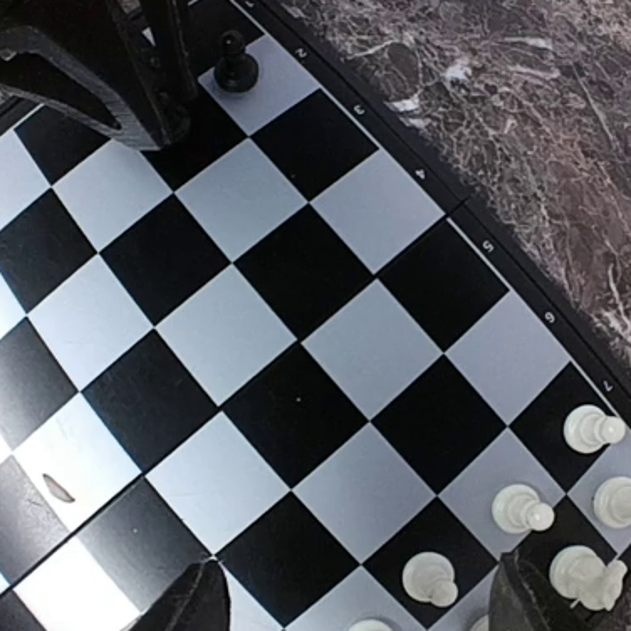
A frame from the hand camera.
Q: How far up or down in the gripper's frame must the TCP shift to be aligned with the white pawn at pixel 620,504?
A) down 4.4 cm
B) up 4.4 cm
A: A) down 4.4 cm
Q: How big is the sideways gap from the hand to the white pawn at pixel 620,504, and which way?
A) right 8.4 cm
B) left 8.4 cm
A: A) right 8.4 cm
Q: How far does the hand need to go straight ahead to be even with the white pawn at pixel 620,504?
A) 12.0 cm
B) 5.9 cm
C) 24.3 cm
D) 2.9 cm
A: B) 5.9 cm
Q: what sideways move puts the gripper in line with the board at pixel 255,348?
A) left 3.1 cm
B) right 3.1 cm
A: A) left 3.1 cm
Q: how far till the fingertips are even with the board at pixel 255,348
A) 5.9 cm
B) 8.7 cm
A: B) 8.7 cm
